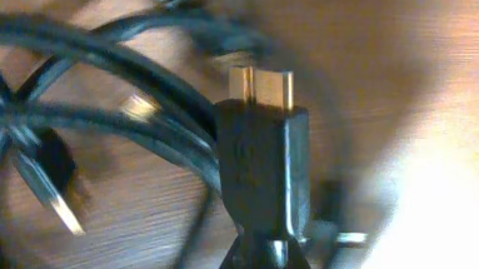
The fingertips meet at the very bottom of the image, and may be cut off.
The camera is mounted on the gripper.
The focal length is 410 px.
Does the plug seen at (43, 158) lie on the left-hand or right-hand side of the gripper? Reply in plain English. With respect to the fingers, the plug seen at (43, 158) is located on the left.
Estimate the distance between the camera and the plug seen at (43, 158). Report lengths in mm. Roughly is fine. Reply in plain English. The depth of the plug seen at (43, 158) is 118 mm.
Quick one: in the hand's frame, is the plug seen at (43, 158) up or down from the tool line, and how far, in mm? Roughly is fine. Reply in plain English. The gripper's vertical error to the plug seen at (43, 158), expressed in its own frame, is 9 mm up.
